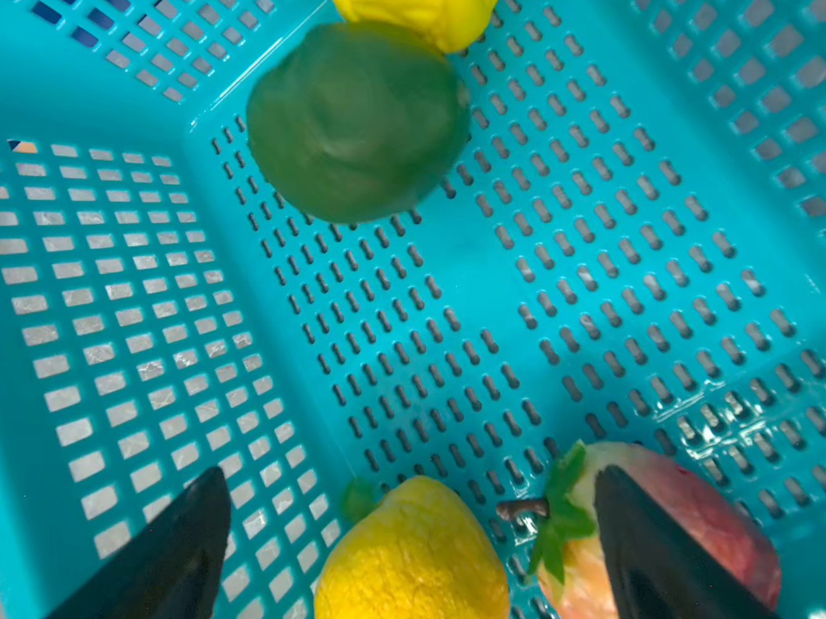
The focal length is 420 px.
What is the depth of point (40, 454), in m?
0.120
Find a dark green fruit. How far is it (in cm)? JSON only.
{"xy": [356, 115], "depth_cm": 12.4}
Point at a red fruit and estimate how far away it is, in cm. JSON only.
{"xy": [708, 516], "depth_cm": 11.9}
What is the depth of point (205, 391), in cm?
16.5
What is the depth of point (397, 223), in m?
0.193
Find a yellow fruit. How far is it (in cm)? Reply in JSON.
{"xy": [415, 571], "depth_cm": 12.6}
